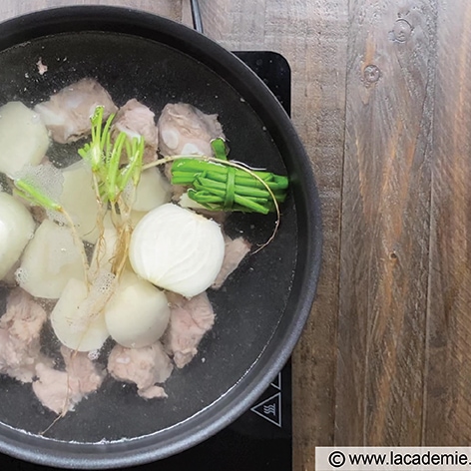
Input: How far apart, point to point, are the surface at (103, 61) and the halved onion located at (177, 249)? Use a full sentence.
Output: The halved onion located at (177, 249) lies at a distance from the surface at (103, 61) of about 13.9 centimeters.
Input: how far away is the pot interior located at (232, 303) from the camera in this shot
Use a full sentence.
Output: The depth at the pot interior located at (232, 303) is 61.5 centimeters.
Input: Estimate the distance between the camera and the raw pork rib located at (12, 340). Use a full sentence.
Output: The raw pork rib located at (12, 340) is at a depth of 60.7 centimeters.
Input: Distance from camera to the surface at (331, 64): does it exceed 48 centimeters?
Output: Yes.
